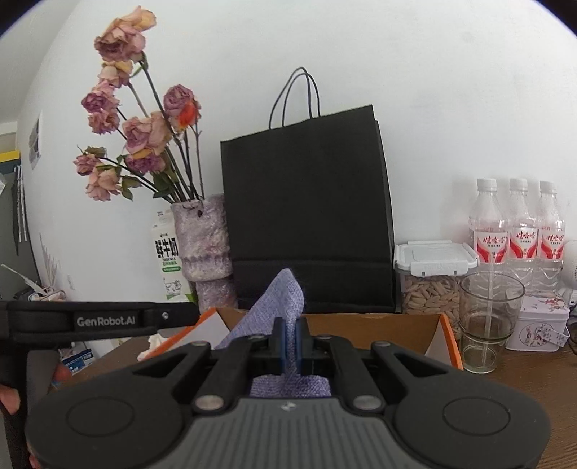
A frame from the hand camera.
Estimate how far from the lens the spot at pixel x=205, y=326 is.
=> 37.3 cm
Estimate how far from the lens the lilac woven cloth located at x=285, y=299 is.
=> 16.2 cm
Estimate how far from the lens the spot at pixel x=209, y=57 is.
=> 46.0 cm
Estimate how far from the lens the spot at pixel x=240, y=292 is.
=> 45.2 cm
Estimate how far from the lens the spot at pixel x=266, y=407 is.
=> 5.4 cm
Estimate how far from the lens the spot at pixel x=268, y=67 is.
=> 42.3 cm
